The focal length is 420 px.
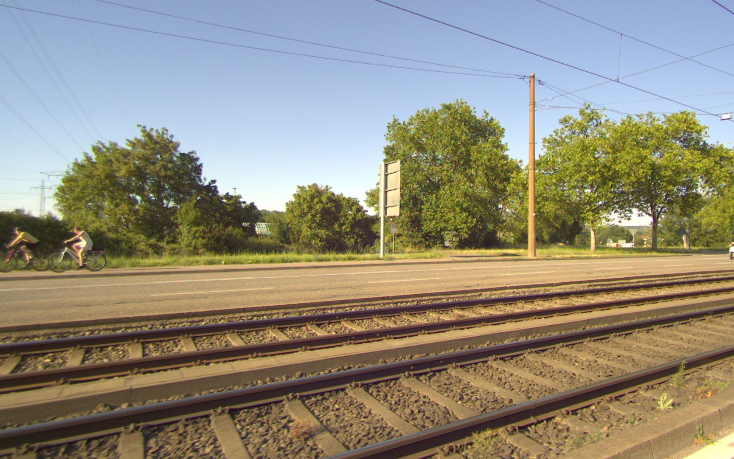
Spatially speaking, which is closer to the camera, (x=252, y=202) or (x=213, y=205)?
(x=213, y=205)

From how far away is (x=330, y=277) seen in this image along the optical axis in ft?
44.3

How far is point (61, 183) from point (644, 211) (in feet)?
185

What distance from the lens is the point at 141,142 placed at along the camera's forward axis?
2824cm

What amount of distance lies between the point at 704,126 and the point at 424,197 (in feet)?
86.7

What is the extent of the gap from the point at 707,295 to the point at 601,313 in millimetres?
4247

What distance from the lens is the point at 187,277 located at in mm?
13576

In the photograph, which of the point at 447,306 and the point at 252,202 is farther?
the point at 252,202

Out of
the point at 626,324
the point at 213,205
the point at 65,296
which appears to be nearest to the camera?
the point at 626,324

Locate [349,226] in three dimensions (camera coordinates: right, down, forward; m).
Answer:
(-2.17, -0.43, 51.47)

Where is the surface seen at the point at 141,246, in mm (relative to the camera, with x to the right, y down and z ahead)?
(-12271, 867, 23085)

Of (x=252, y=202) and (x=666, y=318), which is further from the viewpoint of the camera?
(x=252, y=202)

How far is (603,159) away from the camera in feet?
114

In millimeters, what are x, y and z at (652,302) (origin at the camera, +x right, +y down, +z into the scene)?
(6159, 1515, 8882)

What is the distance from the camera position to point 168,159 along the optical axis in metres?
30.4

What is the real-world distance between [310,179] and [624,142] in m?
26.7

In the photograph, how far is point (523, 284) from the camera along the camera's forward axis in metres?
11.5

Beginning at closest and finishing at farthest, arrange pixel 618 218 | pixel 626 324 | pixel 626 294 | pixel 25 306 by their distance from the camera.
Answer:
pixel 626 324
pixel 25 306
pixel 626 294
pixel 618 218

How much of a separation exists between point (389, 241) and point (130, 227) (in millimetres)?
22745

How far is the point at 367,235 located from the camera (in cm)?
5351

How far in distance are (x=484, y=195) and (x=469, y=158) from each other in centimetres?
421

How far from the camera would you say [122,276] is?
14.0 m

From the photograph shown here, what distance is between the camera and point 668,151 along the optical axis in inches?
1352
